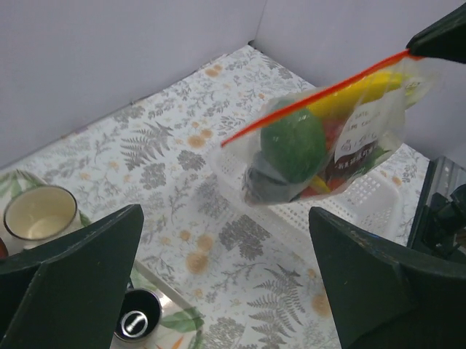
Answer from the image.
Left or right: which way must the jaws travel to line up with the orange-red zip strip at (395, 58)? right
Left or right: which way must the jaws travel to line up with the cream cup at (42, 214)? left
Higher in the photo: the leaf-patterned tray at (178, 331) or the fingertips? the fingertips
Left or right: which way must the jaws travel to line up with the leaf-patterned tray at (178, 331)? left
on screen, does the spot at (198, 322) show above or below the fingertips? below
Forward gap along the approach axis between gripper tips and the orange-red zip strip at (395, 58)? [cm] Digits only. 16.2
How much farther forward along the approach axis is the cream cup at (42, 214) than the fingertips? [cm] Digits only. 14.4
